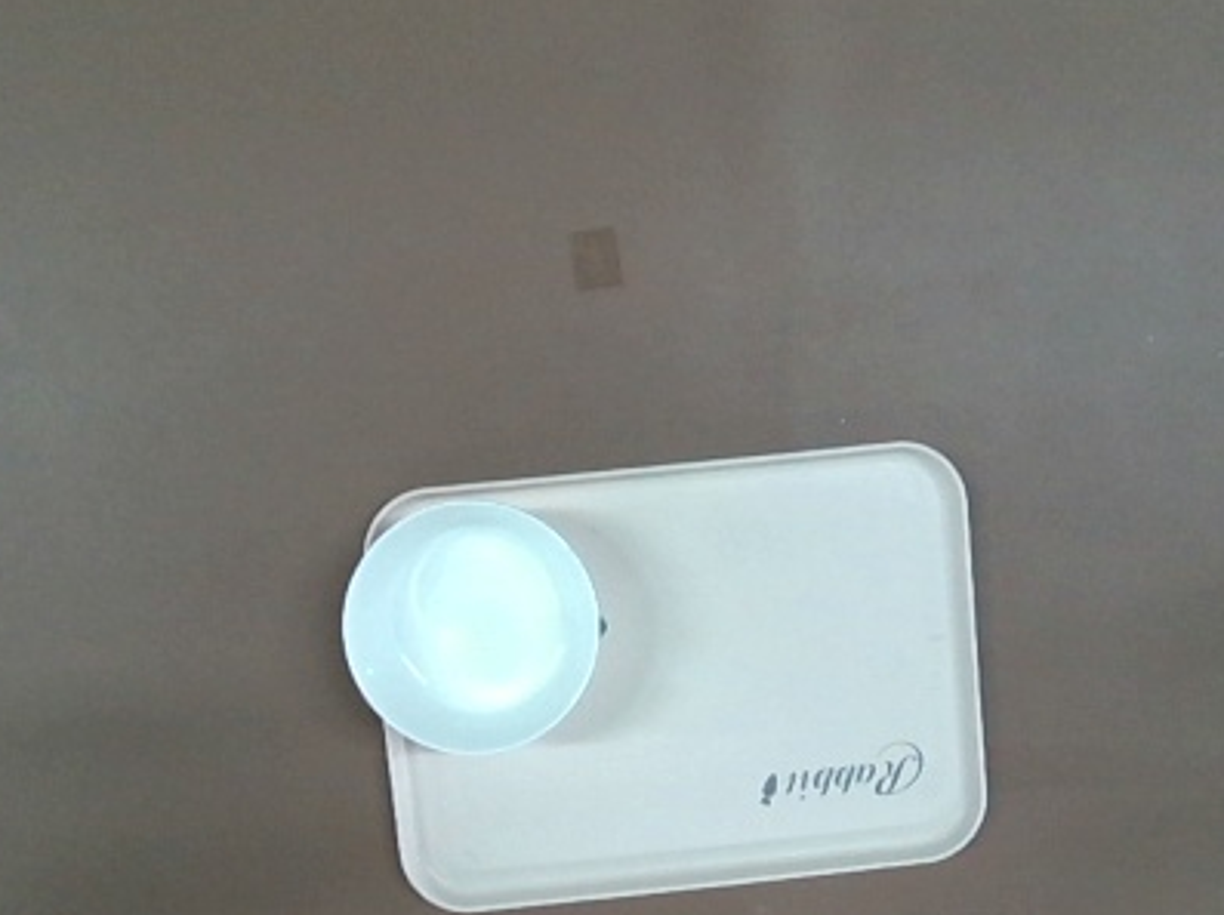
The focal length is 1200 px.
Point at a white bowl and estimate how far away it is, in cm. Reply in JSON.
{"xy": [467, 611], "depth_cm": 59.2}
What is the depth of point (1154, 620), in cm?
62.2
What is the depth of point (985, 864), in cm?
63.2
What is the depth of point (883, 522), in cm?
61.0
